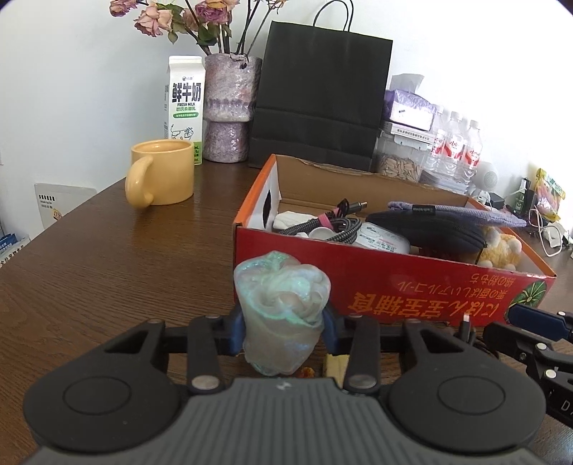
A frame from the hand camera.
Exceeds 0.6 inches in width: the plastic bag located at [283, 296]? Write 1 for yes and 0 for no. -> 1
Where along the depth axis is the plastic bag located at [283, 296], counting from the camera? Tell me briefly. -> Roughly 4.8 inches from the viewpoint.
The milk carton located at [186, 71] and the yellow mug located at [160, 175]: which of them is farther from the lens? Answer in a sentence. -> That would be the milk carton.
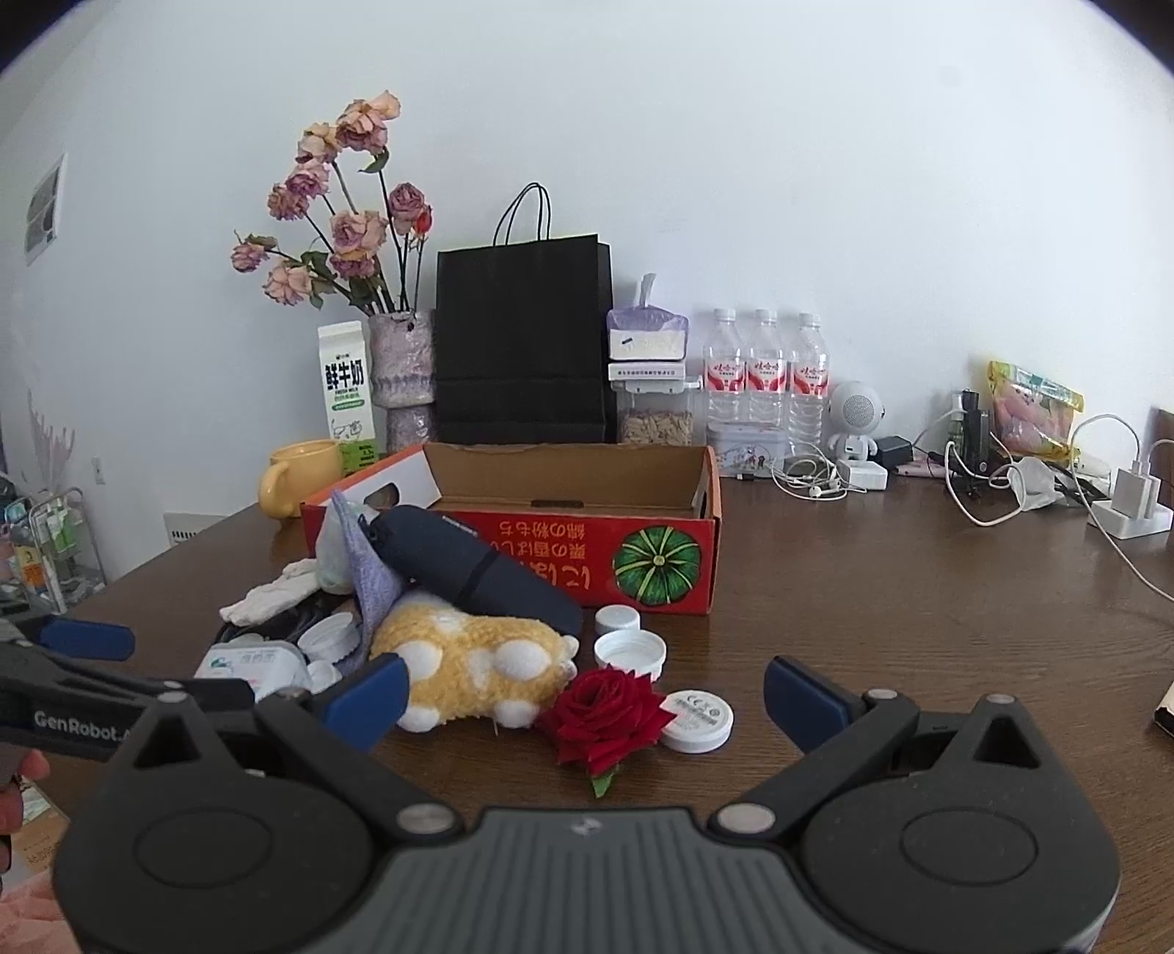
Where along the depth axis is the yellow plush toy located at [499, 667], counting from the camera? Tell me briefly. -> Roughly 9.8 inches from the viewpoint.
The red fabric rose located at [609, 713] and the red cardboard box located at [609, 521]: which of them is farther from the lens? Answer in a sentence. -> That would be the red cardboard box.
